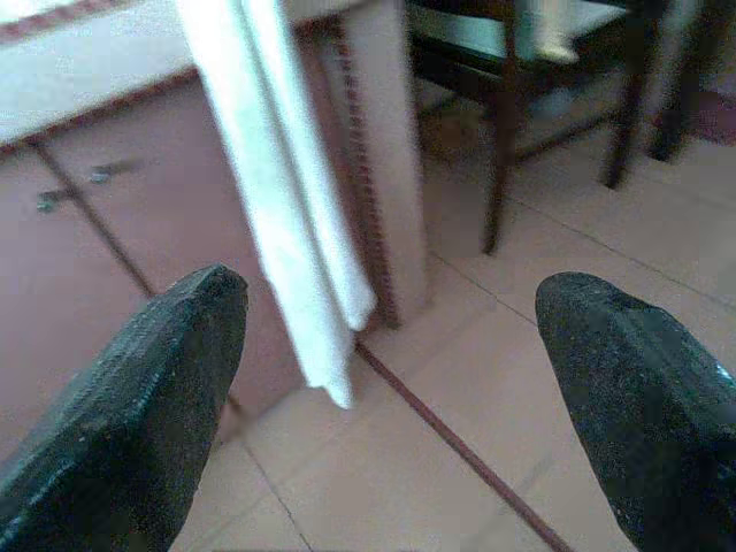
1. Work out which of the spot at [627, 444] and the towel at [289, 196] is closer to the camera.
The spot at [627, 444].
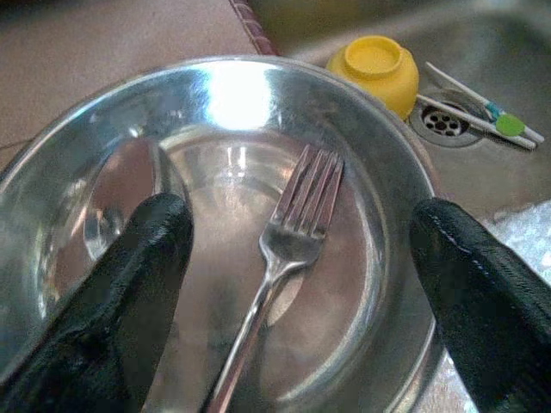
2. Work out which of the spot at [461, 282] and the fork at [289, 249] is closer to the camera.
The spot at [461, 282].
